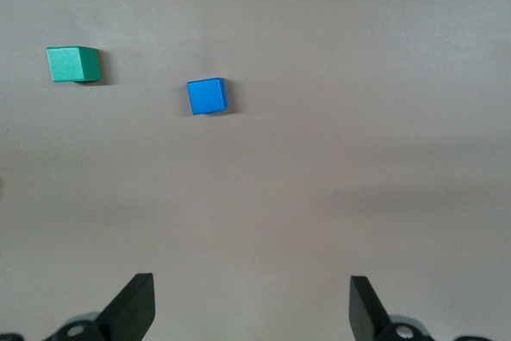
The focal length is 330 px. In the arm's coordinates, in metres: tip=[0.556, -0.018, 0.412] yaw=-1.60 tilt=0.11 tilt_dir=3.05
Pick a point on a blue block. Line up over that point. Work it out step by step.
Blue block: at (208, 93)
Going straight down, the gripper lands at: (270, 143)
Offset right in the image ≈ -0.091 m
Offset up in the image ≈ 0.085 m
Image right, in the arm's axes = (cos(yaw), sin(yaw)) = (cos(-1.60), sin(-1.60)) = (-0.029, -1.000)
Image up, in the arm's axes = (-sin(yaw), cos(yaw)) = (1.000, -0.029)
Move = offset right × image right + offset up × image up = -0.091 × (-0.029, -1.000) + 0.085 × (1.000, -0.029) = (0.088, 0.089) m
Target = tip + move = (0.556, -0.018) + (0.088, 0.089) = (0.644, 0.071) m
Distance to move = √(0.088² + 0.089²) = 0.125 m
Lined up before moving (within 0.02 m)? 0.125 ≥ 0.02, so no
